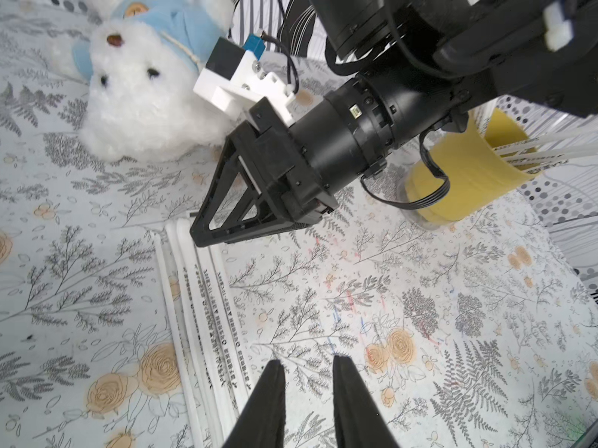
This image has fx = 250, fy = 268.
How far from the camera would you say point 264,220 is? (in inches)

6.5in, roughly.

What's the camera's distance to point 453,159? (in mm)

I'd say 323mm.

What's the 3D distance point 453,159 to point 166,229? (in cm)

About 35.6cm apart.

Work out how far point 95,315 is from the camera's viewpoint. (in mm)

I'd say 230mm.

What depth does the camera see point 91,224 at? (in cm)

It's roughly 26.1cm from the lens.

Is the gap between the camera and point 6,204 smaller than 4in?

No.

